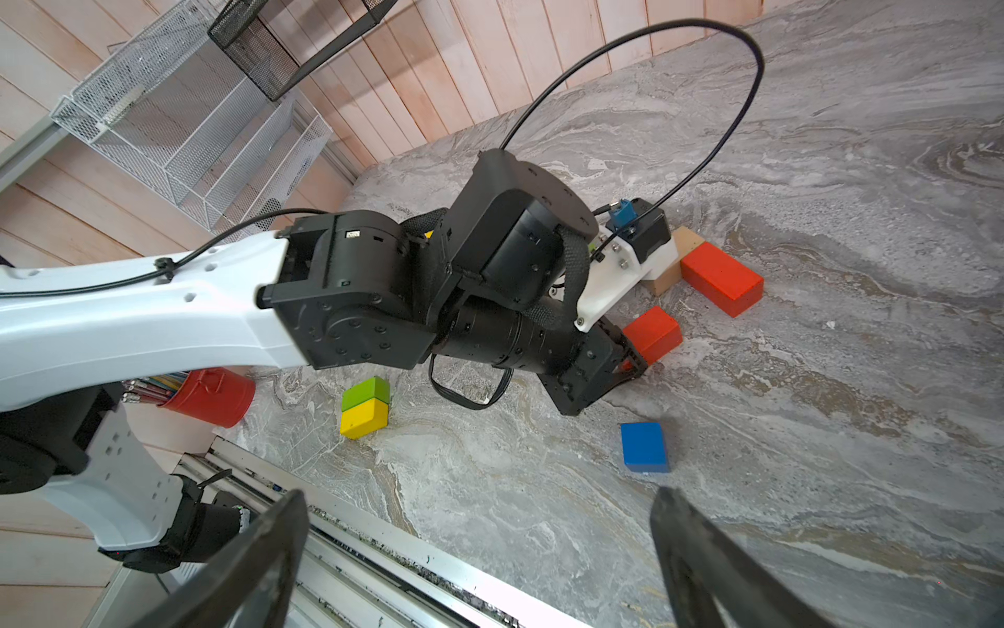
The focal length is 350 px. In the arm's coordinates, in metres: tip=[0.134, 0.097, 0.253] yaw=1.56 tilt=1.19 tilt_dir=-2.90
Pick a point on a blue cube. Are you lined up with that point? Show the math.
Blue cube: at (643, 447)
Spot straight below the gripper: (652, 568)
Gap right in the image ~ 0.018 m (measured in the arm's xy plane; from this camera angle, the point appears left of the landing spot)
Gap up in the image ~ 0.073 m
Image right, in the arm's axes = (cos(yaw), sin(yaw)) = (cos(1.56), sin(1.56)) = (0.011, 1.000)
Image up, in the arm's axes = (-sin(yaw), cos(yaw)) = (-1.000, 0.011)
Move = gap right * image right + gap up * image up = 0.018 * (0.011, 1.000) + 0.073 * (-1.000, 0.011) = (-0.073, 0.019) m
New position = tip + move = (0.134, 0.097) + (-0.073, 0.019) = (0.061, 0.116) m
Distance to move = sqrt((-0.073)**2 + 0.019**2) = 0.075 m
Lined up (within 0.02 m)? 0.075 >= 0.02, so no
